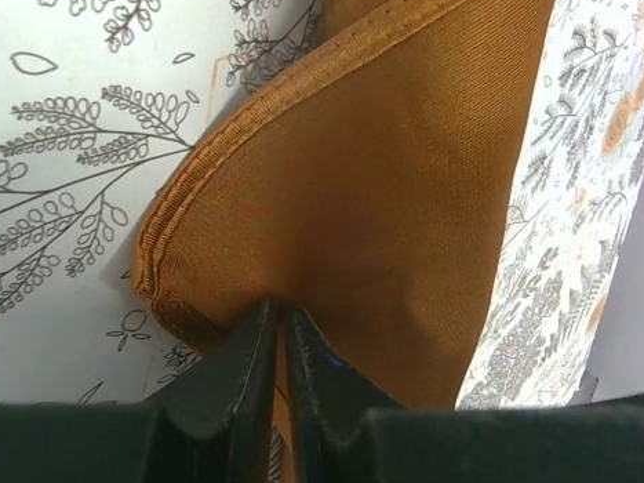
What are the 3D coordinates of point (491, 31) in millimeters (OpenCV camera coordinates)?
(37, -46, 120)

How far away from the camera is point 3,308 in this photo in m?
0.095

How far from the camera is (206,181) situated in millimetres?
115

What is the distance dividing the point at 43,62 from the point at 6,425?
74 mm

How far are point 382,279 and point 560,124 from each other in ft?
0.581

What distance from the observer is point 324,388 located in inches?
3.40

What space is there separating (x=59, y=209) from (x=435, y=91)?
85 mm

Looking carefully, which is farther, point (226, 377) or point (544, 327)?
point (544, 327)

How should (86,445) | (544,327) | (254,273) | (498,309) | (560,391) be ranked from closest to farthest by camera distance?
1. (86,445)
2. (254,273)
3. (498,309)
4. (544,327)
5. (560,391)

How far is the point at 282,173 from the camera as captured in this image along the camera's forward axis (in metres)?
0.127

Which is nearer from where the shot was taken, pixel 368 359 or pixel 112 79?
pixel 112 79

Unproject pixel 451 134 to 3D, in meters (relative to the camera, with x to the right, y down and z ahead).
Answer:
(0.031, -0.025, 0.132)

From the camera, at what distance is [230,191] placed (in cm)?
12.0

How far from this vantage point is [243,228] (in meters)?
0.126

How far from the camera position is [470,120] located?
0.130m

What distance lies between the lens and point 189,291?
122 mm

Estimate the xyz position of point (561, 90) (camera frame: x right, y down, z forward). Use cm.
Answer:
(11.2, -7.1, 26.2)

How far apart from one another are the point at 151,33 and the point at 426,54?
2.35 inches

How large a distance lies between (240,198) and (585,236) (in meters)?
0.338

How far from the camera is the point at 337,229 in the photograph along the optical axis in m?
0.140

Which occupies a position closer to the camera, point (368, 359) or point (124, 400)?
point (124, 400)

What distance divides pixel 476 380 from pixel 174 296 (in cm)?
24.9

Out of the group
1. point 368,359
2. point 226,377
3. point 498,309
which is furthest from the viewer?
point 498,309
